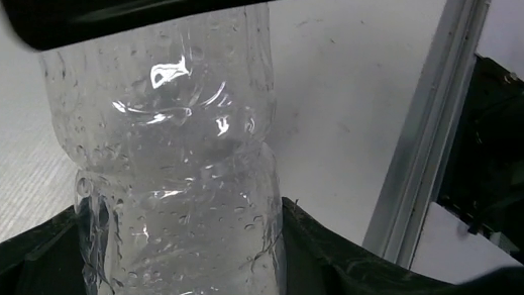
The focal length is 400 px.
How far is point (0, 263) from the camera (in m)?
0.083
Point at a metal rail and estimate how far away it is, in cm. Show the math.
Position in the image: (428, 126)
Edges: (413, 99), (459, 115)
Apparent span = √((459 − 413)² + (115 − 99)²) = 49 px
True span ≈ 5.2 cm
Distance from the camera = focal length × true span / apparent span = 400 × 5.2 / 49 = 42.4 cm
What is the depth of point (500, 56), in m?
0.467
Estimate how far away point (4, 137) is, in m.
0.288
